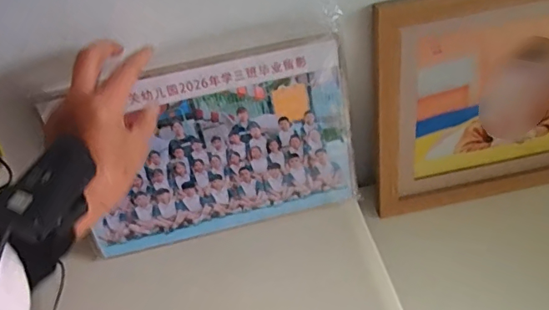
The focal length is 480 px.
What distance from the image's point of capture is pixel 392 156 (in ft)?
1.865

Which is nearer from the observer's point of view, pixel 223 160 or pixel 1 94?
pixel 1 94

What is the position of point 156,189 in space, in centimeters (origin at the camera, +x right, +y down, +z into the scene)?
(-12.7, 3.7, 52.1)

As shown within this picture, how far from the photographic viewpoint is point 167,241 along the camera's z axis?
55.4 cm

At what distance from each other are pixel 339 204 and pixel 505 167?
23.2cm

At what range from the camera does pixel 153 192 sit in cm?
52.3

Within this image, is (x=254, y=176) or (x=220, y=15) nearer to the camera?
(x=220, y=15)

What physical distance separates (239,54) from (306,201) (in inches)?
7.52

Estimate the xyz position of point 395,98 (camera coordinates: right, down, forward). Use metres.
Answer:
(0.132, -0.062, 0.525)

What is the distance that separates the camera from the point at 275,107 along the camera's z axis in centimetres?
50.2

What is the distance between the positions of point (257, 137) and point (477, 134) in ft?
0.899

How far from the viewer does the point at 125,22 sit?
0.431 meters

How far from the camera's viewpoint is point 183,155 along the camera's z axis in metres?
0.509

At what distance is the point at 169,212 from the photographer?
0.539 m

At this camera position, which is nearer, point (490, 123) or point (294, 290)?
point (294, 290)

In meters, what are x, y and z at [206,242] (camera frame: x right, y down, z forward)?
(-0.079, 0.101, 0.559)

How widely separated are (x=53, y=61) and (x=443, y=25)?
0.379m

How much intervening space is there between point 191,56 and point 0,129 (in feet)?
0.633

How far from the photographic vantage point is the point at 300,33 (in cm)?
46.9

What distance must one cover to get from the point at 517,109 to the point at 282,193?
29.6cm

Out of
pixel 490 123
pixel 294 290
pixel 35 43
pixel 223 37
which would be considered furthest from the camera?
pixel 490 123

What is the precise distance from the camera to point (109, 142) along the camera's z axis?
37.6 centimetres

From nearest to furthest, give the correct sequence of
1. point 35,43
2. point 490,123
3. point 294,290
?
point 35,43 < point 294,290 < point 490,123
